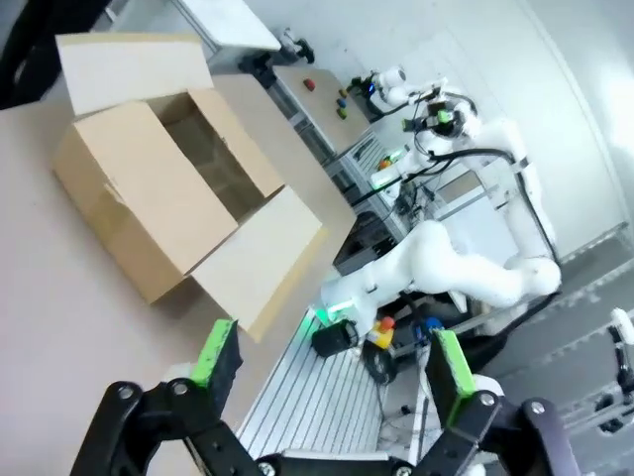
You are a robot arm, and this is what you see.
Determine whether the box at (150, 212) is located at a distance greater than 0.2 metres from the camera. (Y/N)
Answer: Y
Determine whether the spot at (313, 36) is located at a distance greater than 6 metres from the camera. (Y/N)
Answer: N
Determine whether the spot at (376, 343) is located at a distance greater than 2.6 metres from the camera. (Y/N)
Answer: N
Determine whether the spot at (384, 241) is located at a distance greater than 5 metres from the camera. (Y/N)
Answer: N
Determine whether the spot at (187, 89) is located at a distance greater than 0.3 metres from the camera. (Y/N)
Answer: Y
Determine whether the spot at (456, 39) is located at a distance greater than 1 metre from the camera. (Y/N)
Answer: Y
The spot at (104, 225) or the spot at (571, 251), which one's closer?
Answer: spot at (104, 225)
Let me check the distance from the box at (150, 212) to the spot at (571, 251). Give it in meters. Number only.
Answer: 4.18
